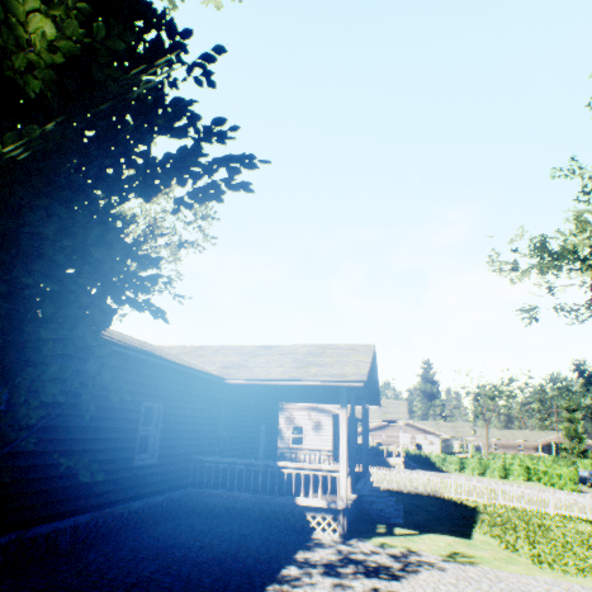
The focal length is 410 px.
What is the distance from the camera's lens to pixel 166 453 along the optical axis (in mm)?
11350

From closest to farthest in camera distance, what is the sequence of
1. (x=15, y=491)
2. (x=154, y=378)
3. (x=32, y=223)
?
(x=32, y=223) < (x=15, y=491) < (x=154, y=378)

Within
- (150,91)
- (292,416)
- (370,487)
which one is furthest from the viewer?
(292,416)

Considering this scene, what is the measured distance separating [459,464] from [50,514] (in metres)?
49.1

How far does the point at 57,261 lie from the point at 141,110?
1132mm

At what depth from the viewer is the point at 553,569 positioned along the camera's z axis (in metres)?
11.0

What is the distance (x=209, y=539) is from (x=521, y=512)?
18316 millimetres

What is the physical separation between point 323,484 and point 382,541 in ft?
15.3

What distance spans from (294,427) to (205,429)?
27.6 meters

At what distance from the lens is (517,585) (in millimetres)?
9200

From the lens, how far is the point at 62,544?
759cm

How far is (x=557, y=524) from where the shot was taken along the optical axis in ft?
63.5

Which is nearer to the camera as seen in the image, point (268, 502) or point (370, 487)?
point (268, 502)

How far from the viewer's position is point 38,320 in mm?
2270

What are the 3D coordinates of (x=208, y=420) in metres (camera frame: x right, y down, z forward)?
(-3.15, 4.45, 14.05)

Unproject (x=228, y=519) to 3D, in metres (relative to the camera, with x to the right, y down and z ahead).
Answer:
(-1.99, 6.50, 11.33)

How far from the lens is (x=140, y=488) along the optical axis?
10.1m

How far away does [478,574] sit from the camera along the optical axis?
9.52 metres

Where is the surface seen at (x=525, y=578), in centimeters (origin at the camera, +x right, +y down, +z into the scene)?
(558, 695, 975)

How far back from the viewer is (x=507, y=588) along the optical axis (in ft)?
29.0

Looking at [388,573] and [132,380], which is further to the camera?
[132,380]

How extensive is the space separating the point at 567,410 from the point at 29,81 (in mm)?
90990

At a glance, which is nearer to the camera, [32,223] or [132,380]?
[32,223]
